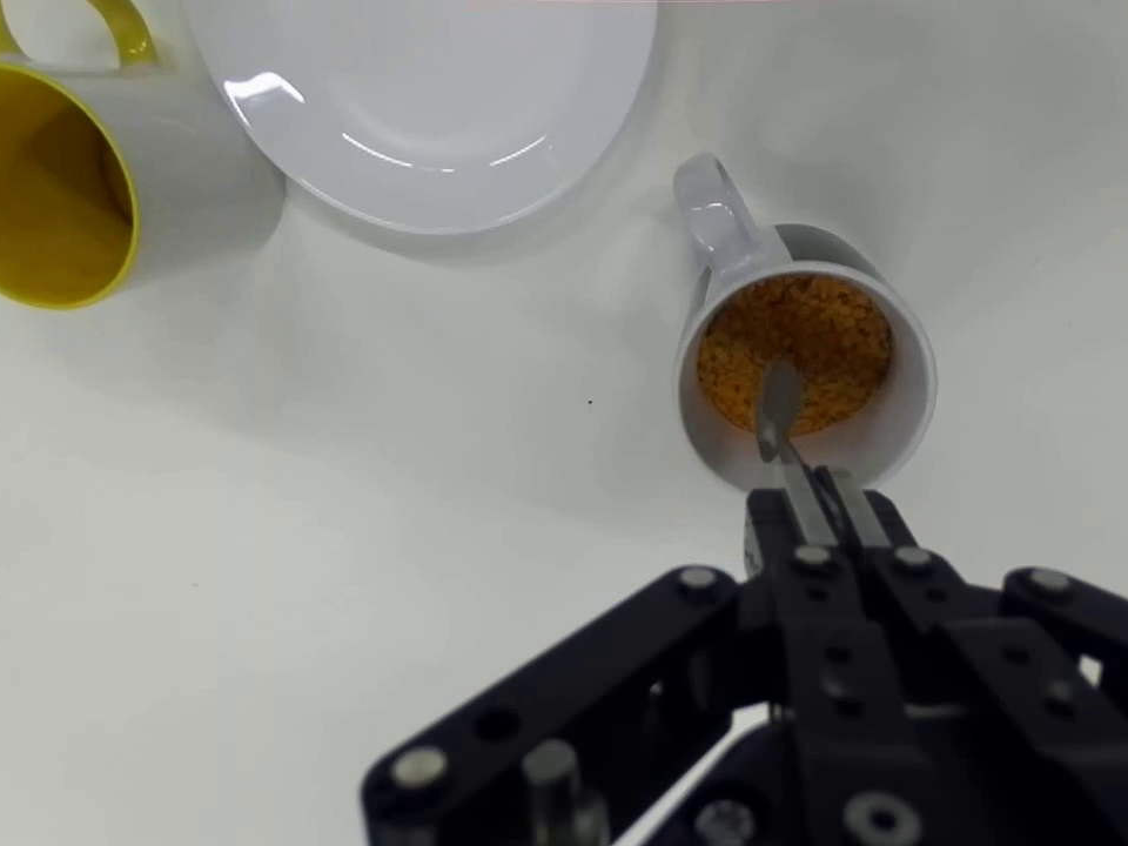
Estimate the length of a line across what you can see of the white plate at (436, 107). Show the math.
True span ~ 16.2 cm
Opposite edges: (240, 116), (625, 116)
Span in the image = 625 - 240 = 385 px
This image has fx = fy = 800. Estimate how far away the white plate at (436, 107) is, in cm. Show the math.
Distance = focal length * true span / span in the image = 800 * 16.2 / 385 = 33.7 cm
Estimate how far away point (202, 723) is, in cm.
48.8
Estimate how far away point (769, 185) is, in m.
0.342
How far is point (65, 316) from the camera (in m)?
0.396
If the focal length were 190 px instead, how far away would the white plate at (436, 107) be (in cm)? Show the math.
Distance = focal length * true span / span in the image = 190 * 16.2 / 385 = 8.0 cm
